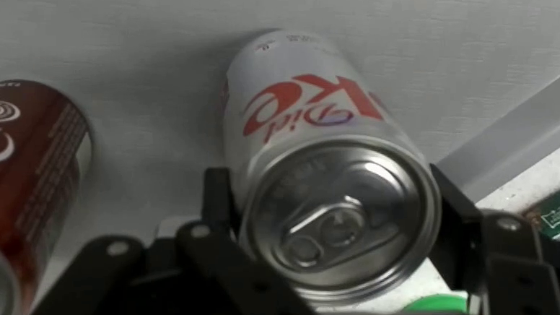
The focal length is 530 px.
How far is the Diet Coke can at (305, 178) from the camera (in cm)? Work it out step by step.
Actual span ≈ 5.3 cm
Opposite edges: (239, 230), (387, 114)
Span in the image = √((387 - 239)² + (230 - 114)²) = 188 px
Distance = focal length × actual span / span in the image = 530 × 5.3 / 188 = 14.9 cm
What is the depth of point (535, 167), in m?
0.26
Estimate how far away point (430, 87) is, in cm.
23.6
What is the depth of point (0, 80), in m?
0.23
